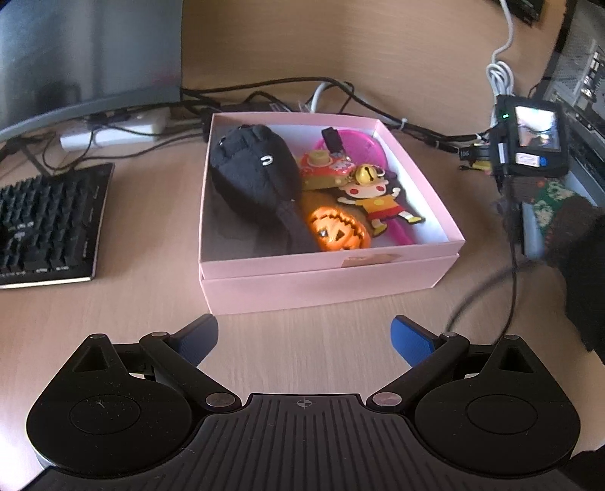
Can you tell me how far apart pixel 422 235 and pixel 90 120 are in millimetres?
462

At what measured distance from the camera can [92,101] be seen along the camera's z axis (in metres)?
0.215

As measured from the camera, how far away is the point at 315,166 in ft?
0.834

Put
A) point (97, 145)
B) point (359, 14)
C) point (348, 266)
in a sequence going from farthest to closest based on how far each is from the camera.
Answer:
point (97, 145), point (359, 14), point (348, 266)

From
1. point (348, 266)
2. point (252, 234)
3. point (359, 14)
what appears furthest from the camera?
point (359, 14)

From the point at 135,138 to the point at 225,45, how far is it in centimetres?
18.1

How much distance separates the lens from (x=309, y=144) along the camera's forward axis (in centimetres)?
30.6

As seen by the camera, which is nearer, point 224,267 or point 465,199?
point 224,267

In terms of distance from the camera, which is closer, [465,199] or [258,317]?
[258,317]

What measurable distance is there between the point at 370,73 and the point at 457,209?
23.4cm

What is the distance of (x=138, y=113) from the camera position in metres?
0.327

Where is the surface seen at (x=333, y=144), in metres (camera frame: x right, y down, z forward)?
(0.032, -0.112, 0.287)

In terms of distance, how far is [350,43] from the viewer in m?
0.315

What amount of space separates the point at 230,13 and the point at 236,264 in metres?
0.344

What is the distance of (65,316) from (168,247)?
0.120m

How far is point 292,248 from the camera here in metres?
0.203

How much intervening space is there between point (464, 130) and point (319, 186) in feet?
1.205

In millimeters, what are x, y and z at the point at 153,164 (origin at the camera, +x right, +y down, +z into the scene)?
(-187, -106, 307)

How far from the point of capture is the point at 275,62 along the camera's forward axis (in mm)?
334

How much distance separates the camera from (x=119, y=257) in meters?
0.221

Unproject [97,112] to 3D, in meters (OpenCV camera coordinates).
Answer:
(-0.231, -0.154, 0.226)

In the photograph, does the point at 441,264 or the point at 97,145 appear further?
the point at 97,145

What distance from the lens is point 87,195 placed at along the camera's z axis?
0.215m
